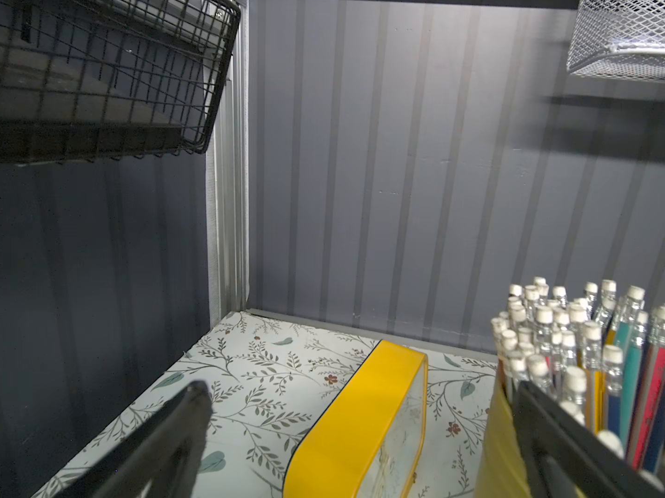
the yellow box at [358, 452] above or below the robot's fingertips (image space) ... below
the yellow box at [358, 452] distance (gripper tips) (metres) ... 0.11
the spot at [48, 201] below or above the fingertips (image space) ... above
